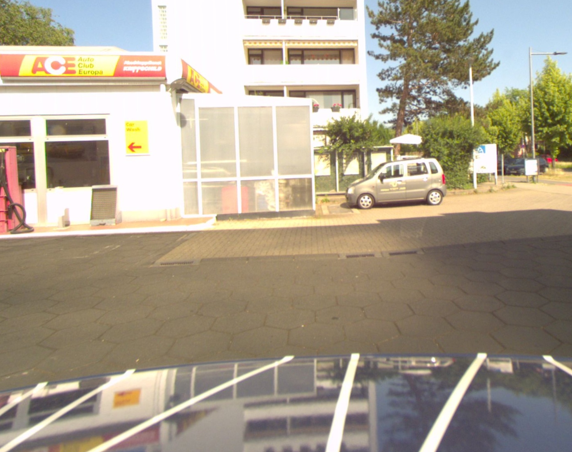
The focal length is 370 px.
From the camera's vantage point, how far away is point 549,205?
10.6 meters

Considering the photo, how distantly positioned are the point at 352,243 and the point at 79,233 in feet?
22.5

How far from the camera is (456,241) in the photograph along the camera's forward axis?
724 cm

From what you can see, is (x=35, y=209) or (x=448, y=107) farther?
(x=448, y=107)

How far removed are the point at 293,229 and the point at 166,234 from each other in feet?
9.70

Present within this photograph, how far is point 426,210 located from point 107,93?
9.84 m

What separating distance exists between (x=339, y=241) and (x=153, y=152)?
552cm

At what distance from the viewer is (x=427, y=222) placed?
31.6ft

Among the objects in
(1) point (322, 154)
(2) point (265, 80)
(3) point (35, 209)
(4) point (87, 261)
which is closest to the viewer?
(4) point (87, 261)

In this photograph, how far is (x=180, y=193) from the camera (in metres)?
10.9

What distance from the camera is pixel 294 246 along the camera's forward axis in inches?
313

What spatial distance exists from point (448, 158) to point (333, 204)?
16.9 feet

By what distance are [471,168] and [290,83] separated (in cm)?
1261

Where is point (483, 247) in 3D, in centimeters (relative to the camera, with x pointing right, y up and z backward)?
(373, -44, -663)

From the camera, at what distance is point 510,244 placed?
668 cm

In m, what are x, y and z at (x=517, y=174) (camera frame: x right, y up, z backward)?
(17.66, 3.68, -25.67)

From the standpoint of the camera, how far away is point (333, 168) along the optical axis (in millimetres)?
15042

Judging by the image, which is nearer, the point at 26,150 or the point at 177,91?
the point at 177,91

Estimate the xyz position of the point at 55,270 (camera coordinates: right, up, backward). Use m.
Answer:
(-3.77, -0.68, -7.40)

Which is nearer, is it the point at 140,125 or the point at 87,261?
the point at 87,261

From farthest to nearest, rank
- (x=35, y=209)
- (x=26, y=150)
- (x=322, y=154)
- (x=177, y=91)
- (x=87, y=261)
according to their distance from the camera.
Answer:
1. (x=322, y=154)
2. (x=26, y=150)
3. (x=35, y=209)
4. (x=177, y=91)
5. (x=87, y=261)

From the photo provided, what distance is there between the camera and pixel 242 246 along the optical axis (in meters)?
8.23

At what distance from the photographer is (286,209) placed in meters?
10.9
